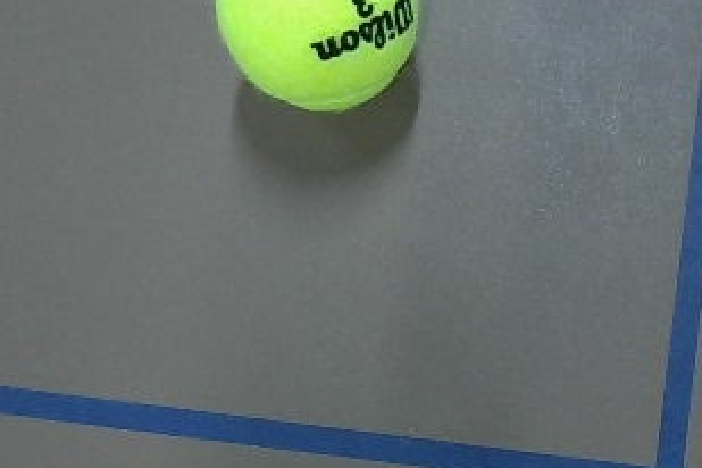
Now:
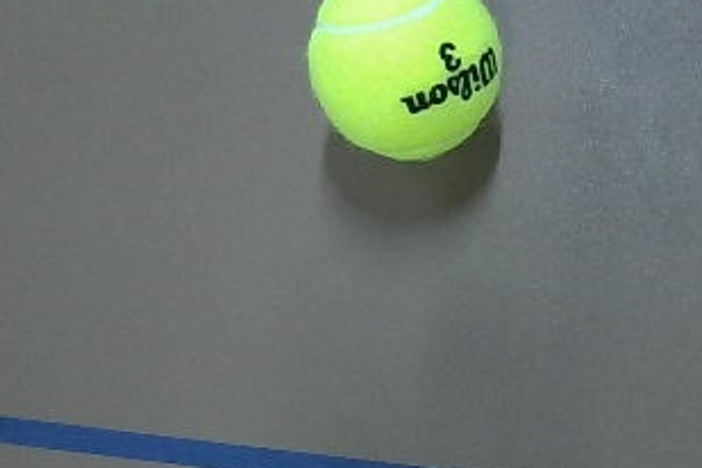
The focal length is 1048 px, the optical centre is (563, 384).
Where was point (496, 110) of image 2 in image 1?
[414, 61]
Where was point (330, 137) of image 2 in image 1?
[241, 84]
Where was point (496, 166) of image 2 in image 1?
[414, 120]
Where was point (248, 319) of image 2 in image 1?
[154, 273]
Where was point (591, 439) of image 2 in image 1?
[508, 401]
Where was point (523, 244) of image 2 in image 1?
[441, 200]
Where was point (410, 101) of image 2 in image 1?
[320, 47]
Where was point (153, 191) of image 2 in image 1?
[55, 139]
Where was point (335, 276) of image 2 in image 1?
[245, 230]
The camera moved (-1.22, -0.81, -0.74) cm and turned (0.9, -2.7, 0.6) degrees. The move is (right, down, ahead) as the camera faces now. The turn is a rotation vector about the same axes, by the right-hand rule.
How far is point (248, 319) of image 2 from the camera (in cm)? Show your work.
In image 1: (154, 273)
Lens distortion: small
Without the rotation = (154, 273) rotated by (-0.9, 2.7, -0.6) degrees = (209, 295)
Parallax in x = 209 - 248 = -39 px
Pixels from centre = 209 - 563 = -354 px
Depth = (focal length × move right - pixels from centre × move ahead) / parallax = (1048 × (-1.22) - (-354) × (-0.74)) / (-39) = (-1278.56 - 261.96) / (-39) = -1540.52 / (-39) = 39.5 cm
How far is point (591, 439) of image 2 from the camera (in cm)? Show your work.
In image 1: (508, 401)
Lens distortion: small
Without the rotation = (508, 401) rotated by (-0.9, 2.7, -0.6) degrees = (558, 418)
Parallax in x = 558 - 591 = -33 px
Pixels from centre = 558 - 563 = -5 px
Depth = (focal length × move right - pixels from centre × move ahead) / parallax = (1048 × (-1.22) - (-5) × (-0.74)) / (-33) = (-1278.56 - 3.7) / (-33) = -1282.26 / (-33) = 38.9 cm
